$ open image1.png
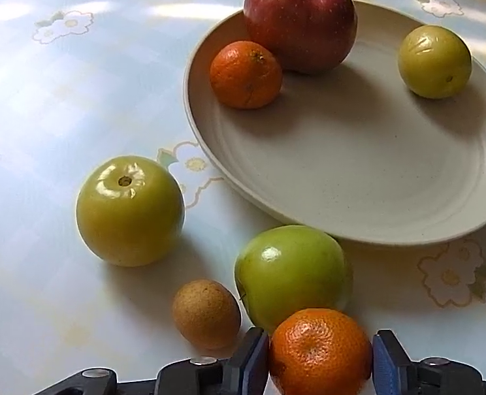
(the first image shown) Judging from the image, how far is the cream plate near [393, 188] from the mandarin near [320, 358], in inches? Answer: Roughly 5.5 inches.
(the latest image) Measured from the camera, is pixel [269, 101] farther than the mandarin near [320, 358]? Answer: yes
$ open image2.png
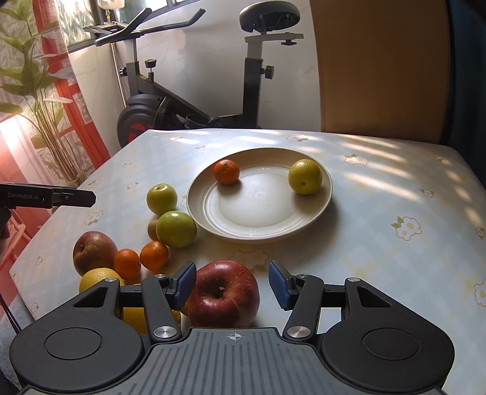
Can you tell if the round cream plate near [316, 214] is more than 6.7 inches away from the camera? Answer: yes
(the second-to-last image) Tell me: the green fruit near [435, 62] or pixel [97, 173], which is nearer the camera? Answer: Pixel [97, 173], it seems.
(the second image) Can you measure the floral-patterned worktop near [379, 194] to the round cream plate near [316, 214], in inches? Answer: Roughly 4.7 inches.
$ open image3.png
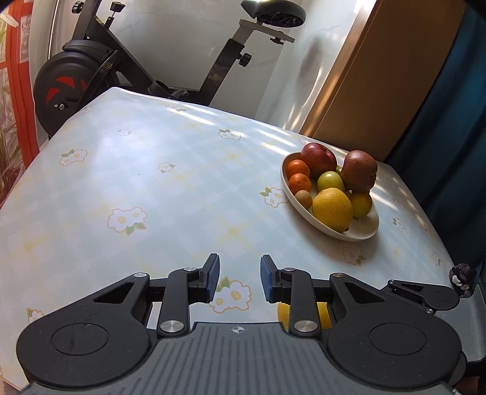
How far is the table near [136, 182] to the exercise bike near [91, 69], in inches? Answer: Roughly 28.3 inches in a straight line.
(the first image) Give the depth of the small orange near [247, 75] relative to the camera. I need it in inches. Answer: It's about 10.0 inches away.
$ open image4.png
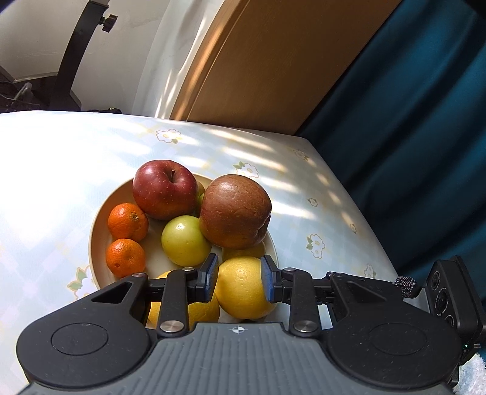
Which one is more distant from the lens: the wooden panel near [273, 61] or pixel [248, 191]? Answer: The wooden panel near [273, 61], I'd say.
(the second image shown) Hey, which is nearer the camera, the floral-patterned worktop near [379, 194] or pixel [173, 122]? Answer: The floral-patterned worktop near [379, 194] is in front.
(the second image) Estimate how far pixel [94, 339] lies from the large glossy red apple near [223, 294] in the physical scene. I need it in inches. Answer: The distance is about 4.9 inches.
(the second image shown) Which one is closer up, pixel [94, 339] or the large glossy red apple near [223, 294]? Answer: Pixel [94, 339] is nearer.
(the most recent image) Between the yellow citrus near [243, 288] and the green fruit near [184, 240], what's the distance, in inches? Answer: approx 2.6 inches
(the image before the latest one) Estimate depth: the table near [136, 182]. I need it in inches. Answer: Depth: 10.7 inches.
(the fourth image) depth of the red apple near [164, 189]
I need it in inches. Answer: 7.7 inches from the camera.
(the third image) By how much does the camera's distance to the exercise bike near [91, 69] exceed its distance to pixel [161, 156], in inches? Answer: Estimated 11.1 inches.
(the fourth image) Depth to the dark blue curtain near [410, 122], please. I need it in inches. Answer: 16.0 inches, roughly.
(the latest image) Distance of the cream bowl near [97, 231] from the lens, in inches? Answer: 6.8 inches.
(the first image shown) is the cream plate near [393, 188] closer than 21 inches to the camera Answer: yes
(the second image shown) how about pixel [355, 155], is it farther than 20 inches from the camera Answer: no
